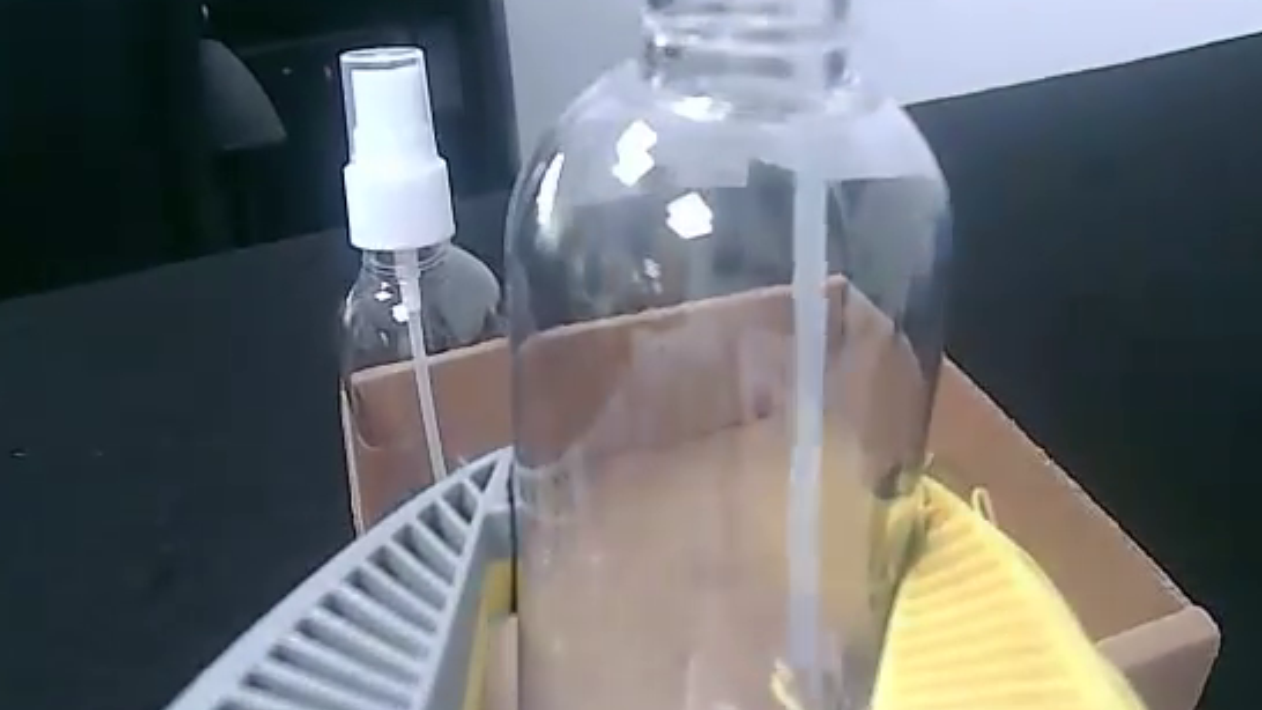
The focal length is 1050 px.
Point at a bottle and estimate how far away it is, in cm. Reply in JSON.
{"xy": [729, 227], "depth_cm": 8.7}
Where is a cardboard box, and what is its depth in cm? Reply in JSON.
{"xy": [1154, 634], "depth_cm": 21.1}
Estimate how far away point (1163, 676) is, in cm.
21.1
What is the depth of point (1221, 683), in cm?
26.5
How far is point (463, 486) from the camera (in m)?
0.12
